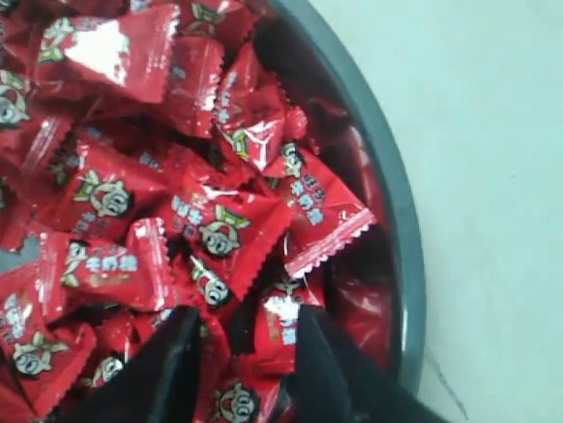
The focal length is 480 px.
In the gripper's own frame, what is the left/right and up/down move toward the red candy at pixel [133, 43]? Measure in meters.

0.030 m to the left and 0.069 m up.

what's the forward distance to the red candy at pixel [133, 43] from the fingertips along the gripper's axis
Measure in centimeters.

3.3 cm.

